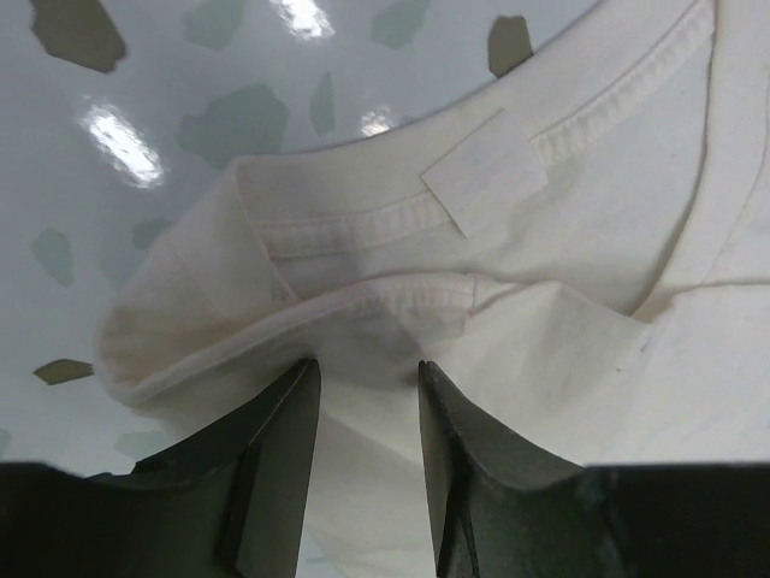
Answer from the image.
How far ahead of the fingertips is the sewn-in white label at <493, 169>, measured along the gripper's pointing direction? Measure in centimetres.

Approx. 3.7 centimetres.

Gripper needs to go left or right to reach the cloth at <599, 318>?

Pretty sure it's right.

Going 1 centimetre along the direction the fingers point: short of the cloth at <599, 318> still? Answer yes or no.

Yes

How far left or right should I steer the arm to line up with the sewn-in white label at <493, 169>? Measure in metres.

0.038 metres to the right to line up with the sewn-in white label at <493, 169>.

